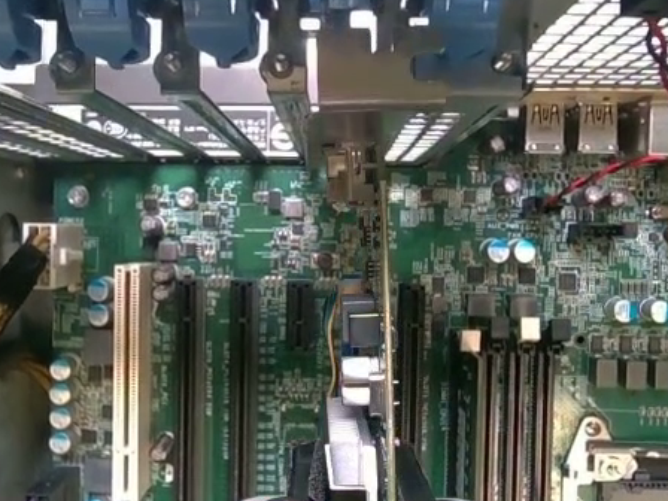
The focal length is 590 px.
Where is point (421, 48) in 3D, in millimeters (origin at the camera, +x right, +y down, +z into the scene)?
(16, -37, 108)

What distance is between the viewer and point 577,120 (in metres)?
0.203

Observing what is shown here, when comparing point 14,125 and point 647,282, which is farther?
point 647,282

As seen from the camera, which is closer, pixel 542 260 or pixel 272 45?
pixel 272 45

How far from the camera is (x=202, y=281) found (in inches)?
8.58

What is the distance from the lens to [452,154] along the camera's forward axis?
0.717ft

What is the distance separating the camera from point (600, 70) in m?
0.166

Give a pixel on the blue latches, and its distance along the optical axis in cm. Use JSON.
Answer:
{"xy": [99, 11], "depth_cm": 9.4}

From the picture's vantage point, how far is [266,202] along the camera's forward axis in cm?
21.9

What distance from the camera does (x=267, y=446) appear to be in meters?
0.222

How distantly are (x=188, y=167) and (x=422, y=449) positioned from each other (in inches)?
5.40

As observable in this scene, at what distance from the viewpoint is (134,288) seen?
20.7 cm

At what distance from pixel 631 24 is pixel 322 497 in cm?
11.9

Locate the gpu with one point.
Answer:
(361, 340)

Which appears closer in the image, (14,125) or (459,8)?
(459,8)

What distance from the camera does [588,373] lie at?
0.220 metres

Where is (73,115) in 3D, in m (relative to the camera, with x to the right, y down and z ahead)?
(-0.065, -0.034, 0.143)

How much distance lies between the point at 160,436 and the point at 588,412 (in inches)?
6.30

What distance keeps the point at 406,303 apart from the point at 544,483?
85mm
